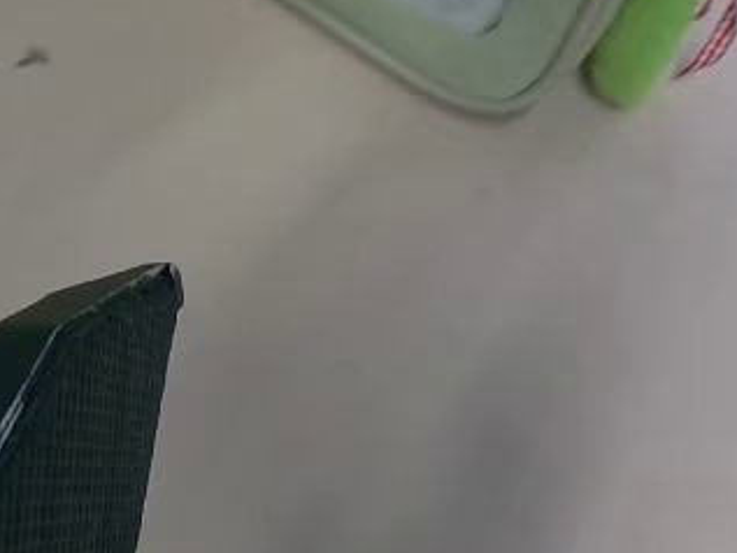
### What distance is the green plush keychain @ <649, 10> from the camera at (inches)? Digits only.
10

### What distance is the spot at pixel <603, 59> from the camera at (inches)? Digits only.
10

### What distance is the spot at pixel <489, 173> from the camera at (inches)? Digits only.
10

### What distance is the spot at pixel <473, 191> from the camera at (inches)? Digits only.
10

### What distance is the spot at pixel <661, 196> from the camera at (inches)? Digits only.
10

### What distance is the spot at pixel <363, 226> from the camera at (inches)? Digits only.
9

